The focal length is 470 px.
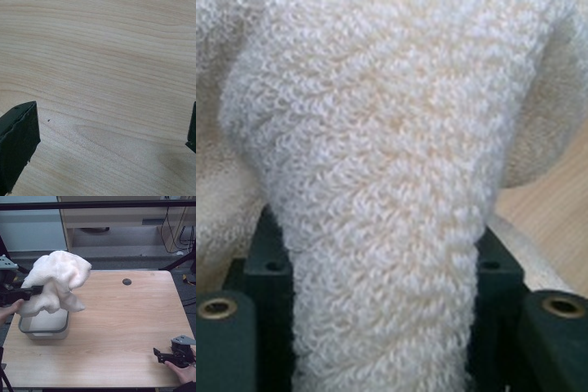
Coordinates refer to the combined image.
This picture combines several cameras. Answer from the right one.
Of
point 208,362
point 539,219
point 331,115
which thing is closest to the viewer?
point 208,362

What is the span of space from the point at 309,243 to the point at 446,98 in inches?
1.28

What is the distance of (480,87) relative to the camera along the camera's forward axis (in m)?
0.081

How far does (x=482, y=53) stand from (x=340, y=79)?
2.4 centimetres

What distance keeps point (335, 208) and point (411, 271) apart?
0.61 inches

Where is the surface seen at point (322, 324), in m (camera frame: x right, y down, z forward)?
(-0.011, 0.020, 0.074)

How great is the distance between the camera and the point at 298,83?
0.077m

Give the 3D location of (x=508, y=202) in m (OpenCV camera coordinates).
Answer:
(0.126, 0.008, 0.548)

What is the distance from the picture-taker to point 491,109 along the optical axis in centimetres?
8.2

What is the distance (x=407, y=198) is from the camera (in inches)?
2.98

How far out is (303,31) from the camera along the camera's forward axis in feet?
0.258

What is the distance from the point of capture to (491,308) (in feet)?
0.264

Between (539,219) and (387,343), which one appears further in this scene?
(539,219)

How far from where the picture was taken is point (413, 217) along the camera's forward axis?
75 mm

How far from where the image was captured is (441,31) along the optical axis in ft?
0.265

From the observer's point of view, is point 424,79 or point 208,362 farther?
point 424,79

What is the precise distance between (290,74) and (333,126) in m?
0.012

